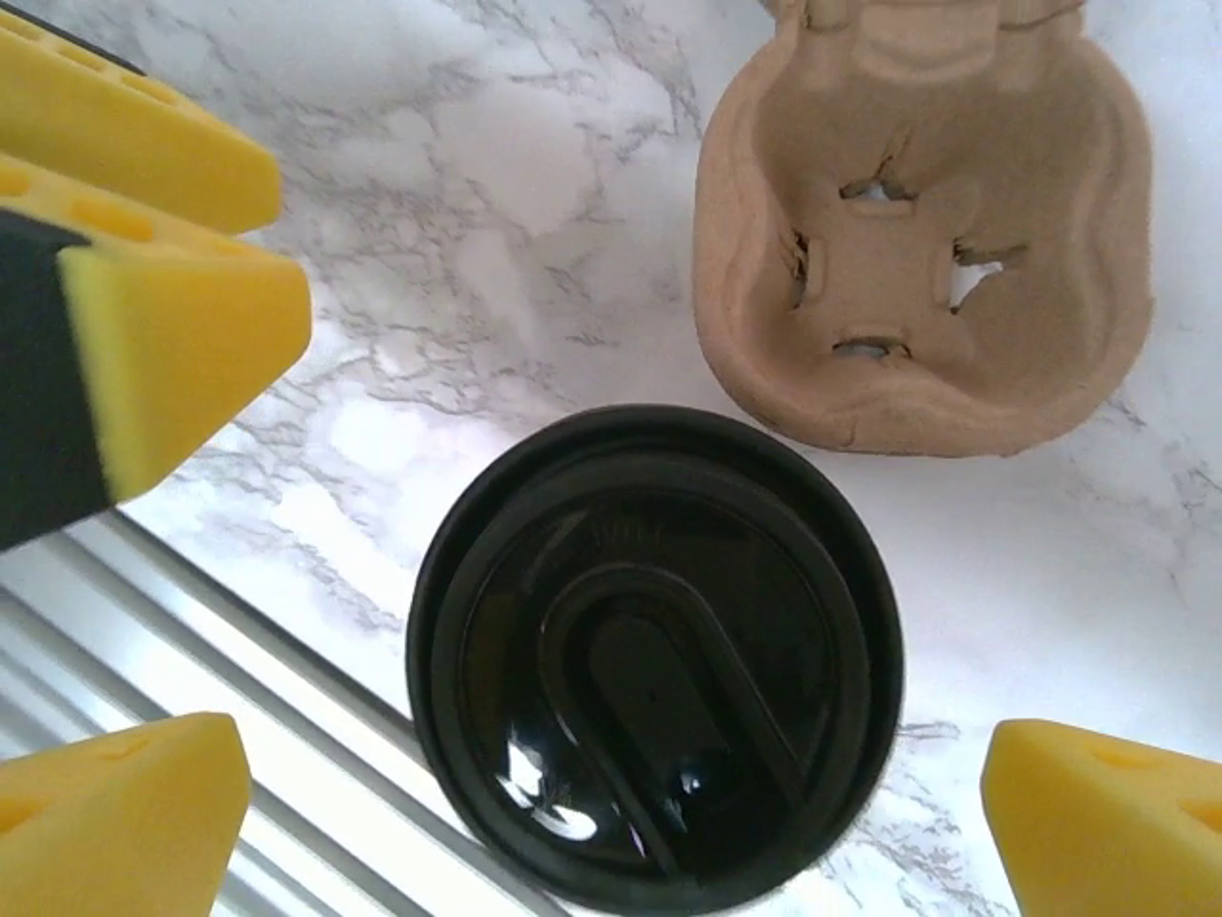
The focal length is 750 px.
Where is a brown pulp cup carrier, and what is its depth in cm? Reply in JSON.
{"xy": [898, 144], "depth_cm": 20.1}
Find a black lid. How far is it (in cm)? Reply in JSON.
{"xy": [655, 654], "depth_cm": 11.9}
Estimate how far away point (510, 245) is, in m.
0.248
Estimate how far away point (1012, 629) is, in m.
0.231
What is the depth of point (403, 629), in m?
0.250
